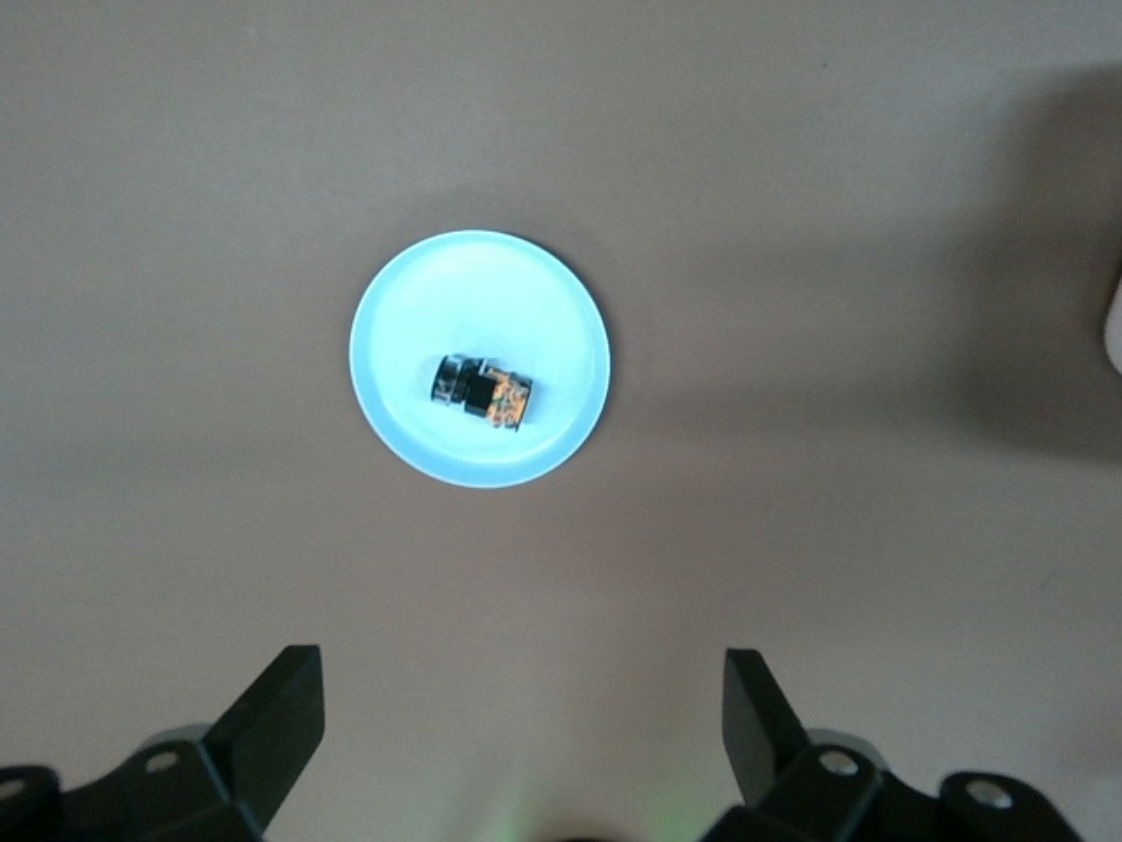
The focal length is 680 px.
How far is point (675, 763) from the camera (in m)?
0.607
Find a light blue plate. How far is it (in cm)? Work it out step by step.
Location: (477, 293)
Endpoints: (351, 359), (609, 359)
Size in the image = 609 − 351 = 258 px
True size ≈ 18.5 cm
Distance = focal length × true size / size in the image = 680 × 18.5 / 258 = 48.8 cm
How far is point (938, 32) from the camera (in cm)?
41.5
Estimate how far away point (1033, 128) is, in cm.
42.9
